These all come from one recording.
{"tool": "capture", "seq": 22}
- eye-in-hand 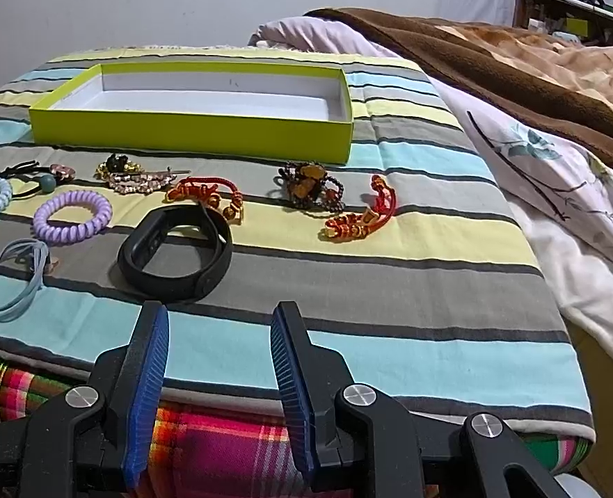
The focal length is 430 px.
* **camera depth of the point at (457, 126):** 0.405 m
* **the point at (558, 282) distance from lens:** 0.435 m
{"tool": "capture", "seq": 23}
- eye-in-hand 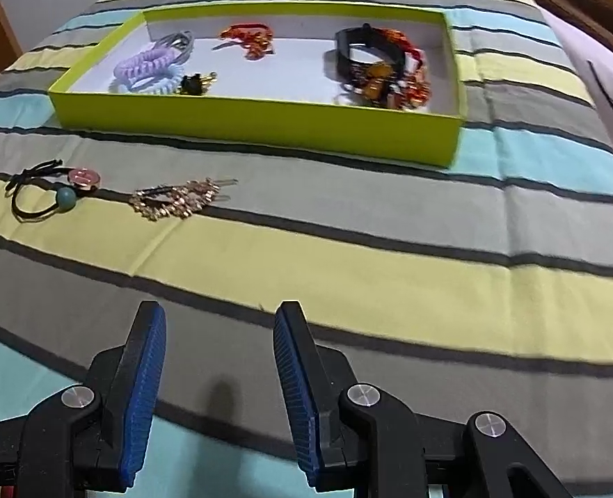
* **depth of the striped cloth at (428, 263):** 0.194 m
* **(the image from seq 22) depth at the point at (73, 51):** 1.187 m
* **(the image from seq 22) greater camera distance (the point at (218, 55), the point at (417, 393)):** The point at (218, 55)
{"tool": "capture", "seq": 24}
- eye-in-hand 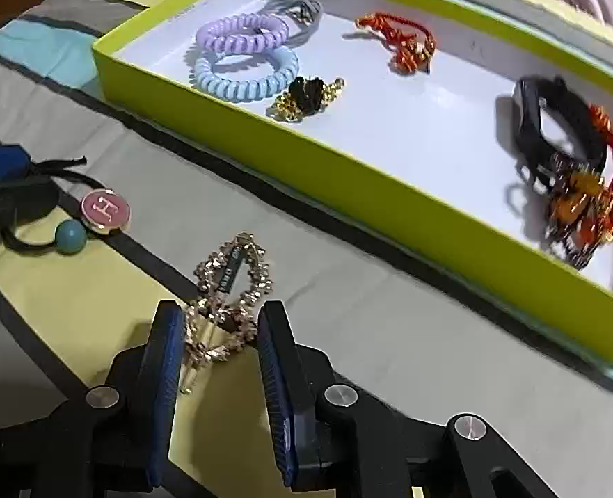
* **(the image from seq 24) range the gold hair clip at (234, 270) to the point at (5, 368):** 0.091 m
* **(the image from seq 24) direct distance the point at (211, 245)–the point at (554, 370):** 0.137 m
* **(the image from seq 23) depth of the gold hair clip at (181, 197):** 0.224 m
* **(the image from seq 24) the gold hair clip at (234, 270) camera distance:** 0.149 m
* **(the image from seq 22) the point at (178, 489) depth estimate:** 0.147 m
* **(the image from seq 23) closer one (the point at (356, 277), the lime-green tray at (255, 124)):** The point at (356, 277)
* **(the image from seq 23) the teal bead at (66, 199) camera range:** 0.221 m
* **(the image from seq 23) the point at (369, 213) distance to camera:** 0.213 m
